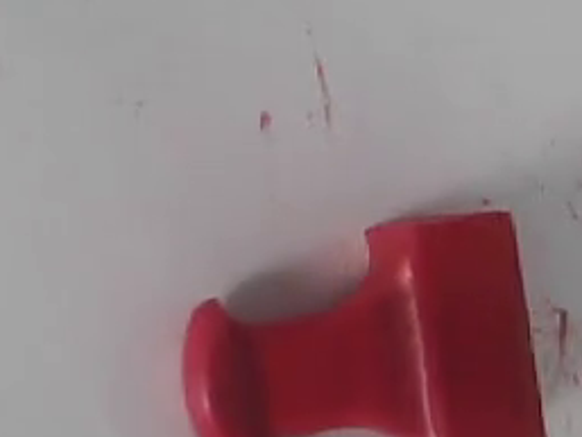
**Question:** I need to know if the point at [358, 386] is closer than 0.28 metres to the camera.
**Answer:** Yes.

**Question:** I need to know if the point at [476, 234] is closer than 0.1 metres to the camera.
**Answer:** No.

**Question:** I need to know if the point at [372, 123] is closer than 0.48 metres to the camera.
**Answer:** Yes.

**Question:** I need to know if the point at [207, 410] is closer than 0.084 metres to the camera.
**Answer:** No.

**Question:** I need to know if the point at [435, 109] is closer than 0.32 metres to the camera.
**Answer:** Yes.

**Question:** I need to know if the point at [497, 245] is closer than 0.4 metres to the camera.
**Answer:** Yes.

